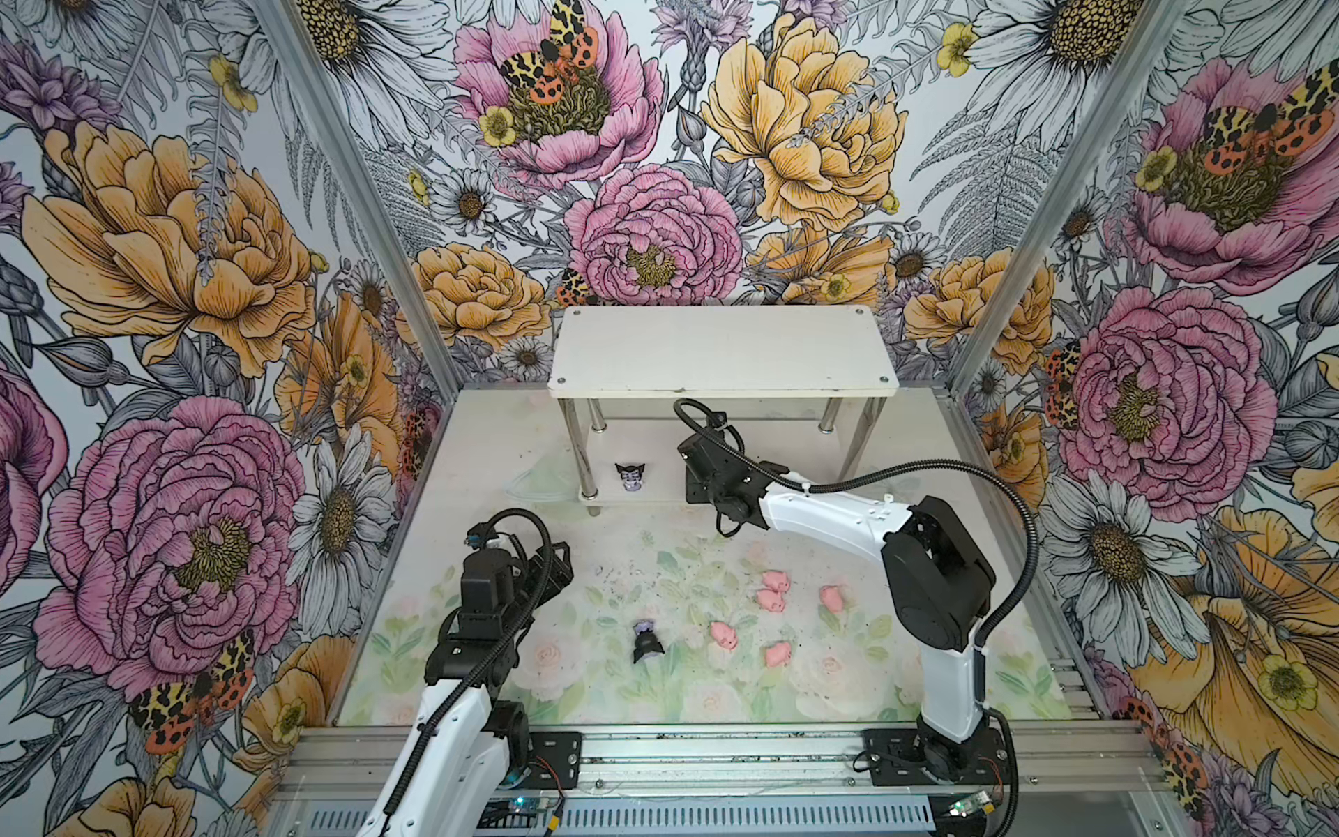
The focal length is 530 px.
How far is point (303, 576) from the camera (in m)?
0.779
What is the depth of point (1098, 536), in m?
0.870
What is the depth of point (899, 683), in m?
0.826
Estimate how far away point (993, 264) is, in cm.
104.6
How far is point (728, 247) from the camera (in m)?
1.006
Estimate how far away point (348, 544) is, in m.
0.882
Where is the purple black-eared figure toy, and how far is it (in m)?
(632, 476), 0.927 m
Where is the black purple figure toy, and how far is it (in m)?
(646, 642), 0.838 m
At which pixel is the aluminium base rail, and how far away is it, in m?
(666, 758), 0.767 m
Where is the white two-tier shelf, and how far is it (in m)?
(597, 356), 0.796 m
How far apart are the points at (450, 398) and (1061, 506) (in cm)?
127.6
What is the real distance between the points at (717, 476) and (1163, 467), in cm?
63.7
